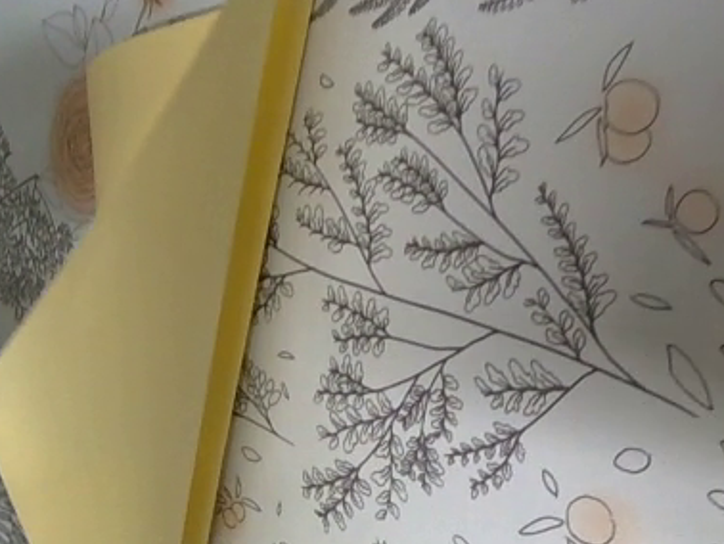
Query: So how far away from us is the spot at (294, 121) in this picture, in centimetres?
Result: 16.9 cm
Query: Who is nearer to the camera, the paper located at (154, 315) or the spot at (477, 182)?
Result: the spot at (477, 182)
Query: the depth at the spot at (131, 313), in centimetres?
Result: 16.9 cm
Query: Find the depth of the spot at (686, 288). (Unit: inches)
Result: 4.4 in
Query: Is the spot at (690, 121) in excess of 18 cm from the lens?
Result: no
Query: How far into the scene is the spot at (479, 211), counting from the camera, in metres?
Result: 0.137 m
